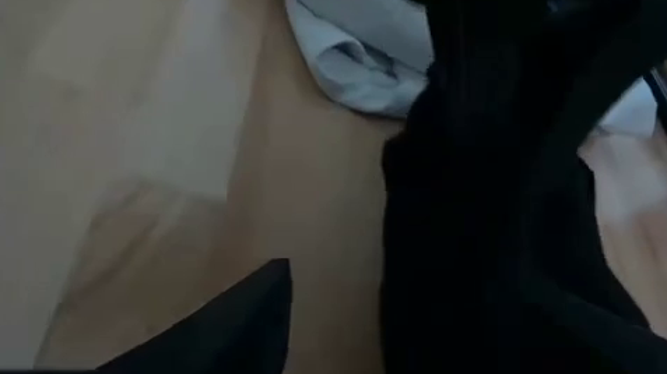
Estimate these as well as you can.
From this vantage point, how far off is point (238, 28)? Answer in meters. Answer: 0.261 m.
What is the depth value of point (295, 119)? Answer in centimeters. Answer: 24.6 cm.
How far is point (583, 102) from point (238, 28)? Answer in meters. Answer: 0.199 m.
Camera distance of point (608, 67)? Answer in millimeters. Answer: 112 mm.
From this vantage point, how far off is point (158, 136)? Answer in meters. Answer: 0.198 m.
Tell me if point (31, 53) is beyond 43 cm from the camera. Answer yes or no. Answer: No.
